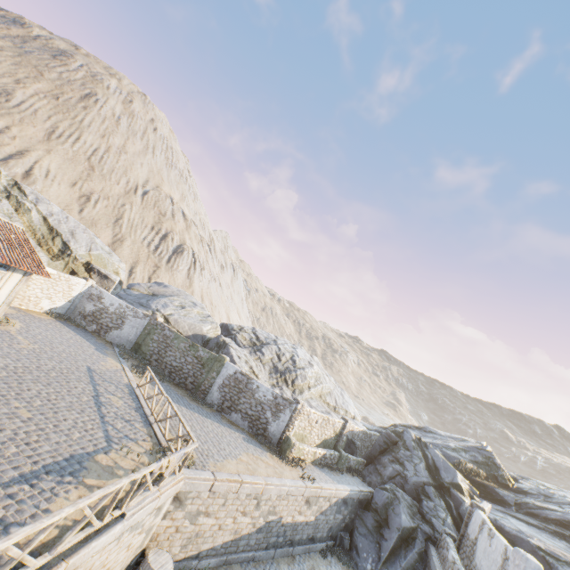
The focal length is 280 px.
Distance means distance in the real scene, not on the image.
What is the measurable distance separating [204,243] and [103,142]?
26642 mm

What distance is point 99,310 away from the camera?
2150cm

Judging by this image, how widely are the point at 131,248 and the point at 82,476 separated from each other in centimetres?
4259

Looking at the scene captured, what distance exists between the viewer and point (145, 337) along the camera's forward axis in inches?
830

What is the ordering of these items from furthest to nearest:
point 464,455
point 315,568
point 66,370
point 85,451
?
point 464,455 > point 315,568 > point 66,370 > point 85,451

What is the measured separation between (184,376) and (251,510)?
987 cm

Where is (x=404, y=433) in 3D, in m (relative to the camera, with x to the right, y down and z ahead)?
(9.58, 11.85, 22.78)

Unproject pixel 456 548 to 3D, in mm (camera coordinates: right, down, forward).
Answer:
(9338, 14335, 15523)

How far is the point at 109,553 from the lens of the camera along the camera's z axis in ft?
24.1

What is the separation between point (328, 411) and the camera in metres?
26.0

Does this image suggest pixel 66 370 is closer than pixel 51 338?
Yes

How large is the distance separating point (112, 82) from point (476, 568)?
95.3 m

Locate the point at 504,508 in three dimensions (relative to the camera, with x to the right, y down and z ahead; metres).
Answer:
(16.37, 16.63, 21.25)

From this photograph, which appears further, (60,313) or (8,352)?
(60,313)

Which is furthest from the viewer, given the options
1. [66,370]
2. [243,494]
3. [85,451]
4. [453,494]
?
[453,494]

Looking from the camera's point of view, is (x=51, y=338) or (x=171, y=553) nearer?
(x=171, y=553)

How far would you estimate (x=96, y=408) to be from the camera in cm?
1149

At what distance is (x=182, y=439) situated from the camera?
41.6ft

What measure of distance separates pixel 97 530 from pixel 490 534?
53.7ft

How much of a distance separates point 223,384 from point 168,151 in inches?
3018

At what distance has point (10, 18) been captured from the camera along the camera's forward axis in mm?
60500

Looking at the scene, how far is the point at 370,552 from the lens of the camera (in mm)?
16469

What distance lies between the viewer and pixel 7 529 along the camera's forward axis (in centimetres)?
561
